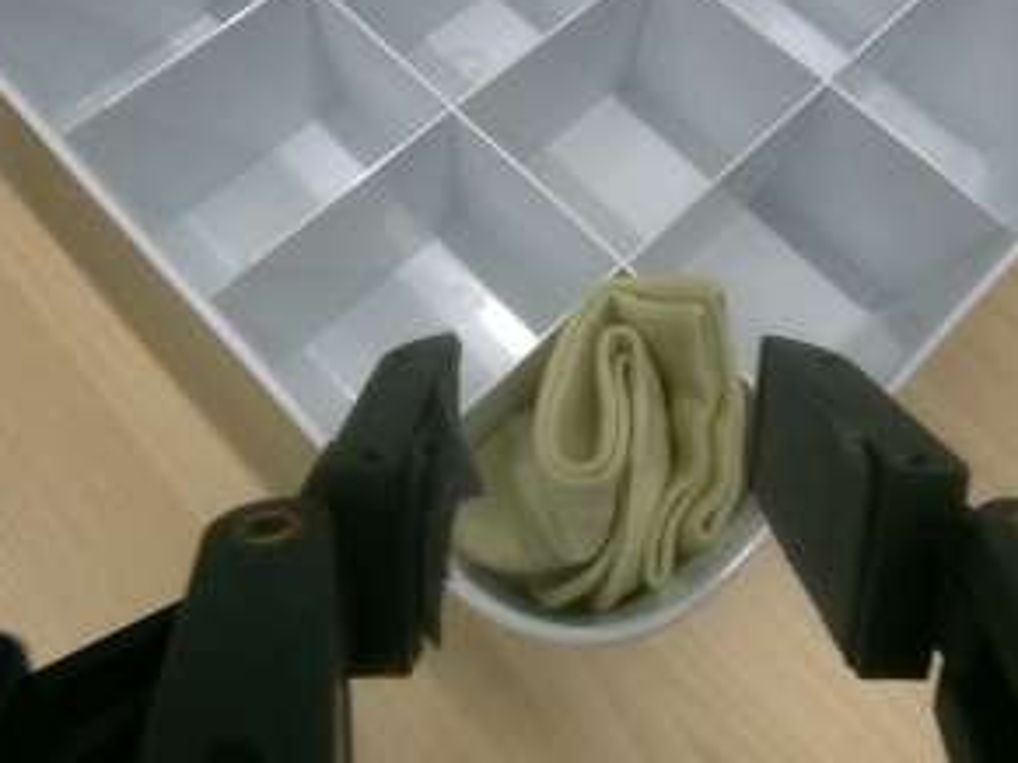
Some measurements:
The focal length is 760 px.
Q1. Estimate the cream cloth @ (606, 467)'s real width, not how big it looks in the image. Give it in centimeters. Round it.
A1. 5 centimeters

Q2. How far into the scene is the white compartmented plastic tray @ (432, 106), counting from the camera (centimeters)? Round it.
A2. 20 centimeters

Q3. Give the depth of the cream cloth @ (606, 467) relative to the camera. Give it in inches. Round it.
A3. 6 inches

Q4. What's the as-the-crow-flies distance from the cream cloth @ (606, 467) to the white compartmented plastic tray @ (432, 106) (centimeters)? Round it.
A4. 11 centimeters

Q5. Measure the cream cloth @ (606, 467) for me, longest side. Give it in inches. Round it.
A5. 3 inches

